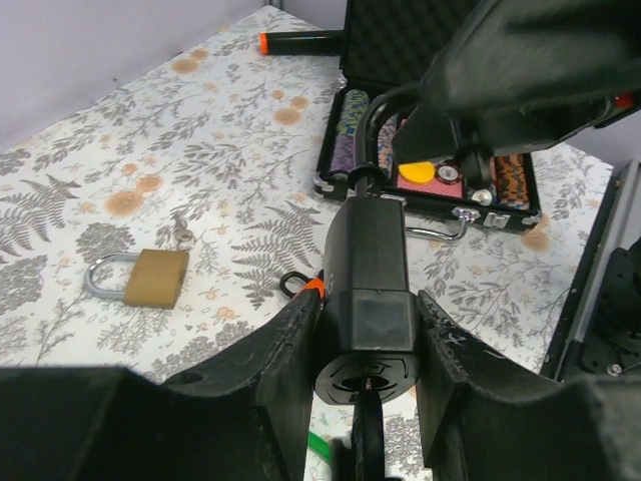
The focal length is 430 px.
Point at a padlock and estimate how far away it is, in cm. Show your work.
Pixel: (157, 275)
Edge pixels: (85, 276), (182, 279)
Size in pixels = √((182 - 85)² + (279 - 276)²) = 97 px
Physical size ≈ 10.3 cm
Depth = focal length · physical size / size in pixels = 430 · 10.3 / 97 = 45.7 cm
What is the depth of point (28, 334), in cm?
42.3
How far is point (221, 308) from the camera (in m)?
0.467
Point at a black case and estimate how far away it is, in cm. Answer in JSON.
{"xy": [399, 30], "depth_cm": 63.0}
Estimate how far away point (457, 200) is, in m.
0.551
